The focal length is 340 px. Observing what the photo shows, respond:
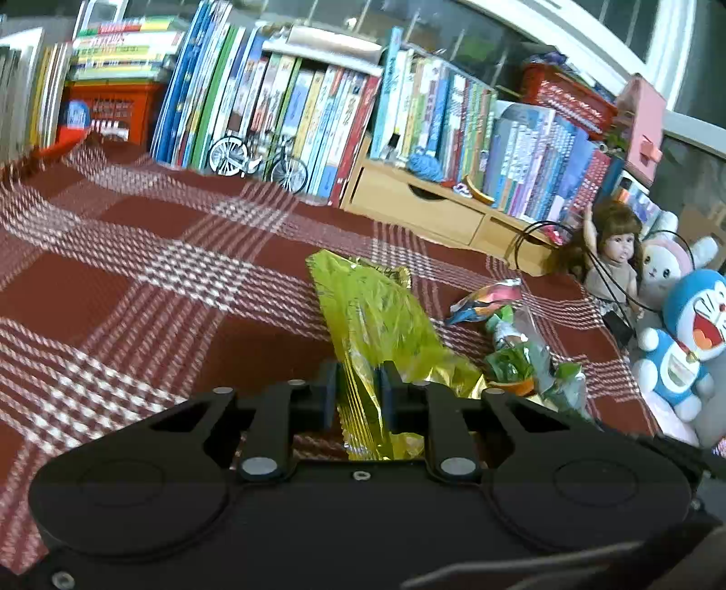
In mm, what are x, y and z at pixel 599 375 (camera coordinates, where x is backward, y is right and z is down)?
(-361, 316, 116)

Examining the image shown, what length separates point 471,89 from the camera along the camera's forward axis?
51.9 centimetres

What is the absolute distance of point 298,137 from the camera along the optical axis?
0.54 m

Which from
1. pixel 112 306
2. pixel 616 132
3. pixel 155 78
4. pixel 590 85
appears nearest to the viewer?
pixel 112 306

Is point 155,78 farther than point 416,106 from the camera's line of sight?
No

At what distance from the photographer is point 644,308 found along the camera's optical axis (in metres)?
0.46

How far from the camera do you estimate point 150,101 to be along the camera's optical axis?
415 mm

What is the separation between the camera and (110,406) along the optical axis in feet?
0.49

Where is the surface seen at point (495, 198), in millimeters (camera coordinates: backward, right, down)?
(-580, 247, -166)

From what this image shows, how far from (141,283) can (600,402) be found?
49.2 centimetres

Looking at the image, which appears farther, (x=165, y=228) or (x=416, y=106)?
(x=416, y=106)

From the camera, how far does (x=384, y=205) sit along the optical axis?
562 mm

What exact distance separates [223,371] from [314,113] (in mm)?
464

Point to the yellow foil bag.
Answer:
(377,326)

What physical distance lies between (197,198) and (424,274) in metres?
0.31

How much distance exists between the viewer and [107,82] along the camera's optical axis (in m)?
0.37

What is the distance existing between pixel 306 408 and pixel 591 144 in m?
0.73

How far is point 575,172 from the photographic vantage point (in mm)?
563
